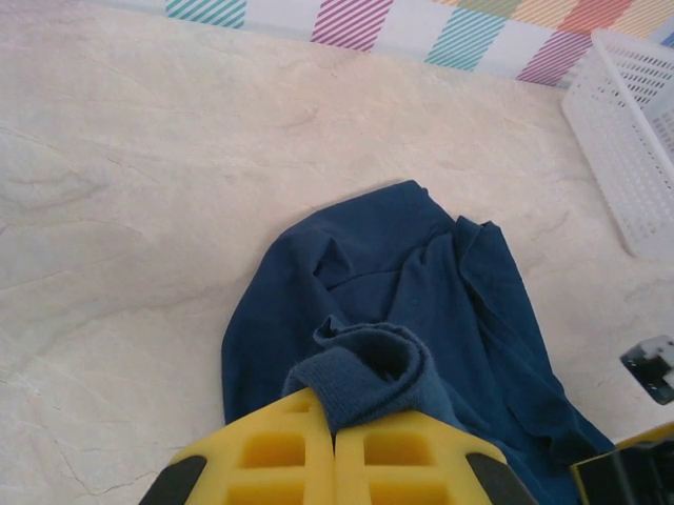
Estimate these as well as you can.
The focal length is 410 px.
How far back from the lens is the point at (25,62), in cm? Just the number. 38.4
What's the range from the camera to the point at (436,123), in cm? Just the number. 53.2
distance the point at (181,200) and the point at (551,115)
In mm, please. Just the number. 561
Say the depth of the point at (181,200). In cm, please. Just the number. 37.2
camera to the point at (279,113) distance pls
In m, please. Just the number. 0.456
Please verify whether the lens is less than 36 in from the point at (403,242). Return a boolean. True
